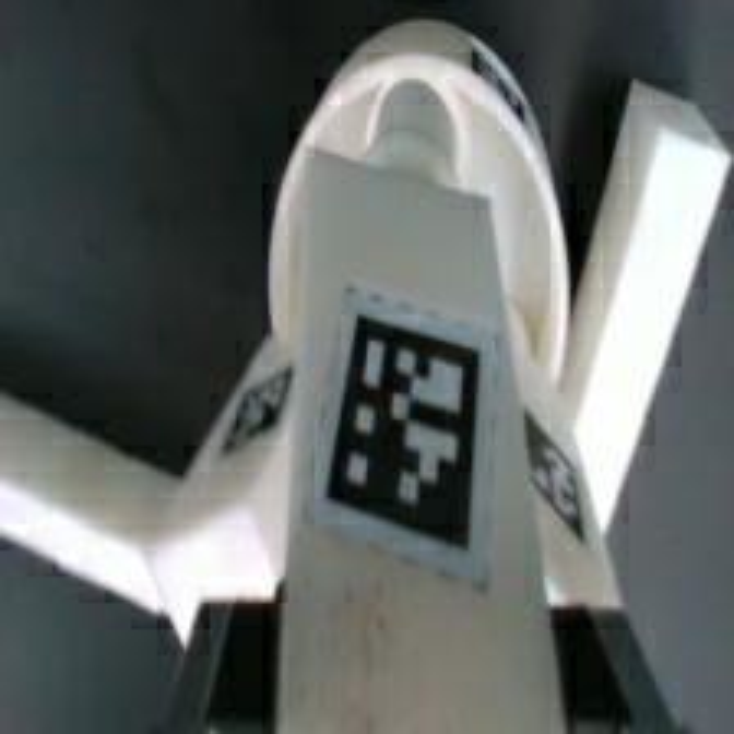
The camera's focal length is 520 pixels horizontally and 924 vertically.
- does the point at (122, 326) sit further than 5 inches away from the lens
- Yes.
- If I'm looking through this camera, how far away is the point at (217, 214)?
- About 8.3 inches.
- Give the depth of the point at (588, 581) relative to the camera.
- About 5.0 inches.
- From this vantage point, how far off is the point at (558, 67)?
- About 6.9 inches.
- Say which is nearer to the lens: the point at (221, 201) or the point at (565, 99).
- The point at (565, 99).
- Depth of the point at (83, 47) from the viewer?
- About 7.9 inches.
